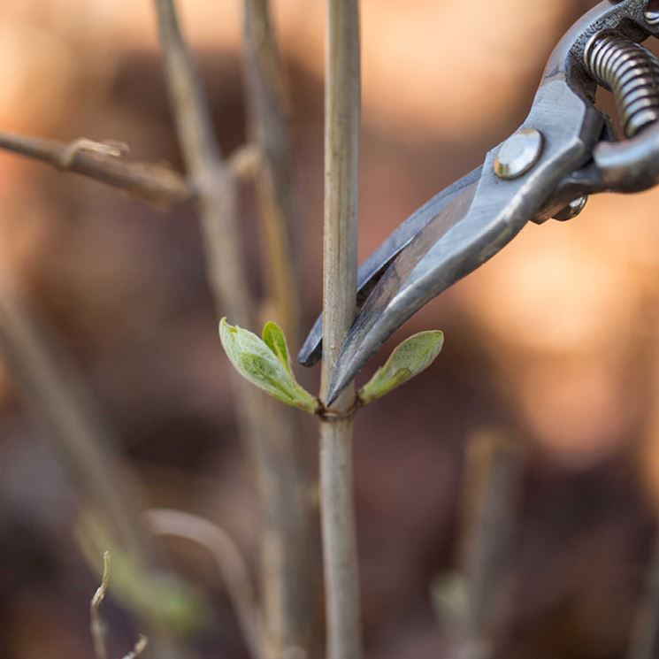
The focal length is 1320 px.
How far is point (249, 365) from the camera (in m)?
0.294
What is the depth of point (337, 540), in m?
0.330
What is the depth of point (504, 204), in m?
0.276
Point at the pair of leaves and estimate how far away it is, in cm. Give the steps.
Position in the image: (283, 380)
Edges: (230, 359), (432, 363)
Apparent size = √((432 − 230)² + (363 − 359)²) = 202 px
Physical size ≈ 4.5 cm
Depth = focal length × physical size / apparent size = 1320 × 4.5 / 202 = 29.4 cm
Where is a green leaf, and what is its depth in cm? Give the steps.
Position in the image: (265, 364)
Edges: (220, 321), (315, 412)
Apparent size = √((315 − 220)² + (412 − 321)²) = 132 px
Physical size ≈ 2.9 cm
Depth = focal length × physical size / apparent size = 1320 × 2.9 / 132 = 29.0 cm
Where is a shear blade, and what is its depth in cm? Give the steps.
Position in the image: (410, 285)
Edges: (325, 403), (476, 182)
Apparent size = √((476 − 325)² + (403 − 182)²) = 268 px
Physical size ≈ 5.6 cm
Depth = focal length × physical size / apparent size = 1320 × 5.6 / 268 = 27.6 cm
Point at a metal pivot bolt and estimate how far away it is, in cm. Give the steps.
Position in the image: (518, 154)
Edges: (499, 177), (539, 131)
Apparent size = √((539 − 499)² + (177 − 131)²) = 61 px
Physical size ≈ 1.3 cm
Depth = focal length × physical size / apparent size = 1320 × 1.3 / 61 = 28.1 cm
